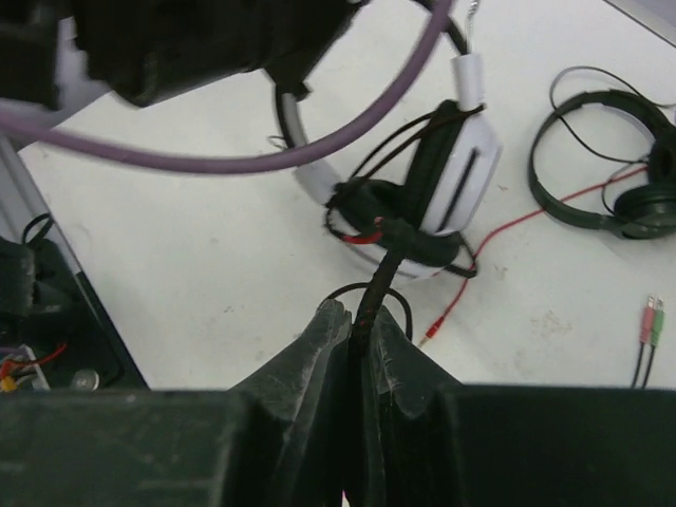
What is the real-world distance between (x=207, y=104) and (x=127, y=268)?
230 mm

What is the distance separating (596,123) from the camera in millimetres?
497

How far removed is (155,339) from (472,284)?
33.5cm

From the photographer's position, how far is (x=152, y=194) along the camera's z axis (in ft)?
1.835

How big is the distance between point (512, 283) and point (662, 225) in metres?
0.146

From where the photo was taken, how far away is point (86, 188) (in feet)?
1.899

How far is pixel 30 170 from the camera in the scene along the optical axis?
603 mm

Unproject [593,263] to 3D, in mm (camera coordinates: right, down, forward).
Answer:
(256, 10, 444)

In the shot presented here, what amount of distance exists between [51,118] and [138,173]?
6.90 inches

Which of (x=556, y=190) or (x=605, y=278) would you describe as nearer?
(x=605, y=278)

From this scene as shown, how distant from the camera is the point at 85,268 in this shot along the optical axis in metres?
0.539

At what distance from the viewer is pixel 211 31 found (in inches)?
7.91

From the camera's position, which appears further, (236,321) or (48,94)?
(236,321)

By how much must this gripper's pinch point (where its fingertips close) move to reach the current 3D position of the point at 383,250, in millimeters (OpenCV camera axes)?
(28, -20, 177)

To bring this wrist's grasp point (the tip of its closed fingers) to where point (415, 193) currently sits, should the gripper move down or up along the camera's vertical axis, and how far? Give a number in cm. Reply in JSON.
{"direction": "up", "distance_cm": 5.9}

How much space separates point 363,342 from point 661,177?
18.26 inches

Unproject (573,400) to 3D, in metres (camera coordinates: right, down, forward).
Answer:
(0.017, 0.011, 0.032)

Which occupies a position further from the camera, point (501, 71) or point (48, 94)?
point (501, 71)

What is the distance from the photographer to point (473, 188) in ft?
1.011

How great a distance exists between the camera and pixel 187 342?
486 mm

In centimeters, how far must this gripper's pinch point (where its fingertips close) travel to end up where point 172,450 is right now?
12.0

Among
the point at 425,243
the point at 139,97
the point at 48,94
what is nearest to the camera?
the point at 48,94

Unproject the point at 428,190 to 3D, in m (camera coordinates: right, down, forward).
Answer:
(0.061, -0.042, 0.305)

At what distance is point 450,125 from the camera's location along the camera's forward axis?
0.296m

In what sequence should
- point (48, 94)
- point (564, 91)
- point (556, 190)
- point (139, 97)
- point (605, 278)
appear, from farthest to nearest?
point (564, 91), point (556, 190), point (605, 278), point (139, 97), point (48, 94)

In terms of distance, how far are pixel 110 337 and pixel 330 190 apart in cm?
31.5

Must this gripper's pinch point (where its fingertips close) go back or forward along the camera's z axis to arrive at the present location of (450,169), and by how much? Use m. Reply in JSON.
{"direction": "forward", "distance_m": 0.148}
